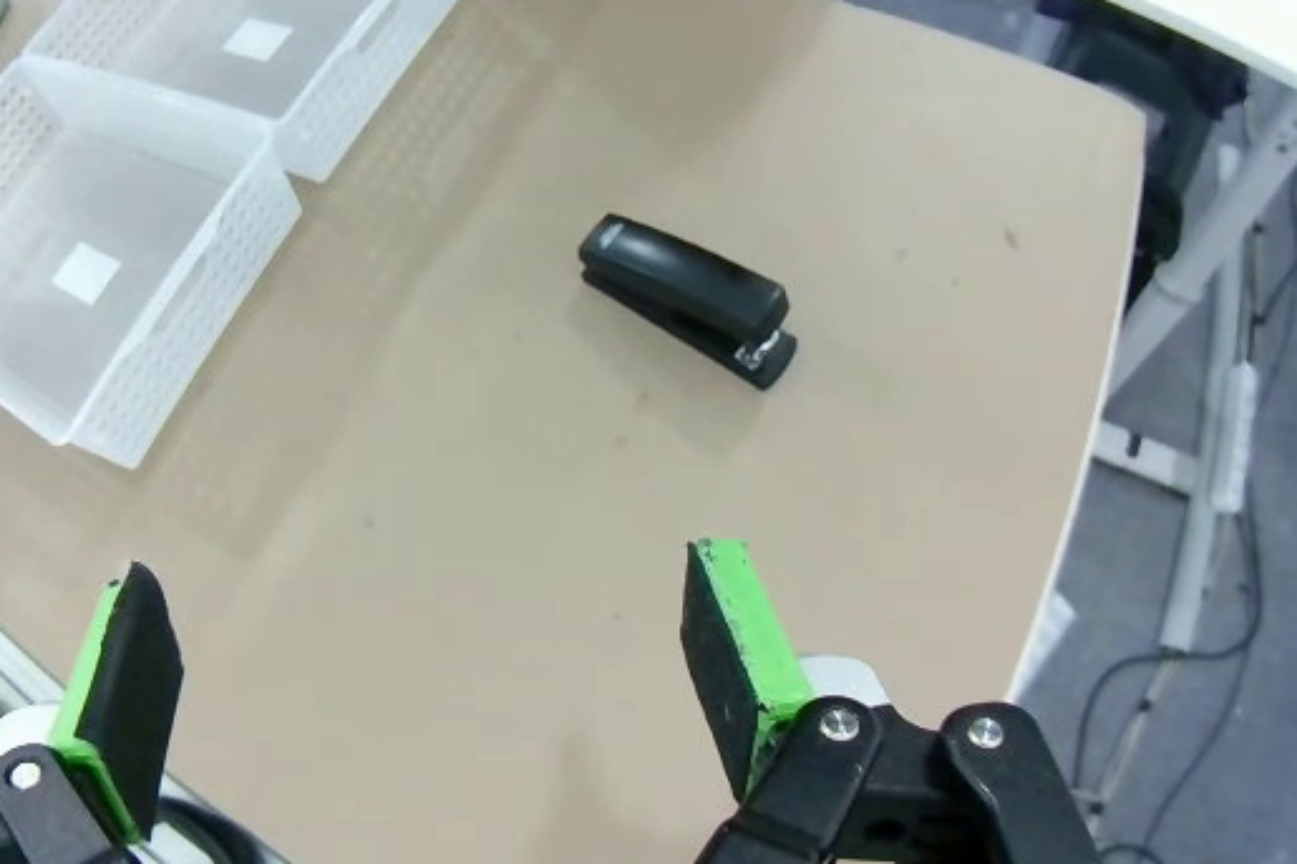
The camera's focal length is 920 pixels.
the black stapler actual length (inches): 4.6
